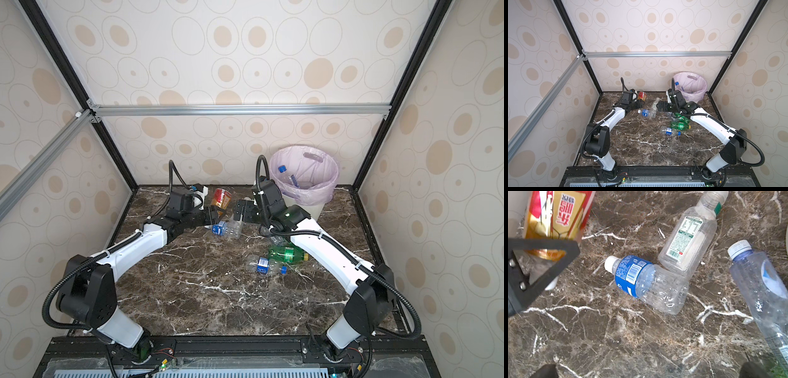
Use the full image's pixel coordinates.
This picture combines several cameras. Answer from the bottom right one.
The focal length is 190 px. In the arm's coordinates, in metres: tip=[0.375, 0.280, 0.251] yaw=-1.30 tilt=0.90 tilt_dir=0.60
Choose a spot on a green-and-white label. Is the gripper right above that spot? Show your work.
Green-and-white label: pixel (691, 233)
Spot straight below the gripper: (704, 351)
Gap right in the picture ≈ 0.005 m (as if seen from straight overhead; perspective puts the point's pixel left of the landing spot)
Gap up in the picture ≈ 0.163 m
Picture right, in the arm's axes = (cos(yaw), sin(yaw)) = (cos(-1.30), sin(-1.30)) = (0.267, -0.964)
Picture up, in the arm's axes = (-sin(yaw), cos(yaw)) = (0.964, 0.267)
Move = gap right × picture right + gap up × picture up = 0.005 × (0.267, -0.964) + 0.163 × (0.964, 0.267) = (0.158, 0.039) m
Target = tip + move = (0.375, 0.280) + (0.158, 0.039) = (0.533, 0.319) m
Distance to move = √(0.158² + 0.039²) = 0.163 m
Lined up (within 0.02 m)? 0.163 ≥ 0.02, so no
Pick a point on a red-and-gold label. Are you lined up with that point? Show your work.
Red-and-gold label: pixel (558, 208)
Spot straight below the gripper: (704, 351)
Gap right in the picture ≈ -0.103 m
Gap up in the picture ≈ 0.131 m
Picture right, in the arm's axes = (cos(yaw), sin(yaw)) = (cos(-1.30), sin(-1.30)) = (0.267, -0.964)
Picture up, in the arm's axes = (-sin(yaw), cos(yaw)) = (0.964, 0.267)
Move = gap right × picture right + gap up × picture up = -0.103 × (0.267, -0.964) + 0.131 × (0.964, 0.267) = (0.099, 0.134) m
Target = tip + move = (0.375, 0.280) + (0.099, 0.134) = (0.474, 0.414) m
Distance to move = √(0.099² + 0.134²) = 0.167 m
Lined up (within 0.02 m)? 0.167 ≥ 0.02, so no
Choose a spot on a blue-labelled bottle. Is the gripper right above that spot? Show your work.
Blue-labelled bottle: pixel (642, 280)
Spot straight below the gripper: (704, 351)
Gap right in the picture ≈ -0.079 m
Gap up in the picture ≈ 0.102 m
Picture right, in the arm's axes = (cos(yaw), sin(yaw)) = (cos(-1.30), sin(-1.30)) = (0.267, -0.964)
Picture up, in the arm's axes = (-sin(yaw), cos(yaw)) = (0.964, 0.267)
Move = gap right × picture right + gap up × picture up = -0.079 × (0.267, -0.964) + 0.102 × (0.964, 0.267) = (0.077, 0.103) m
Target = tip + move = (0.375, 0.280) + (0.077, 0.103) = (0.452, 0.383) m
Distance to move = √(0.077² + 0.103²) = 0.129 m
Lined up (within 0.02 m)? 0.129 ≥ 0.02, so no
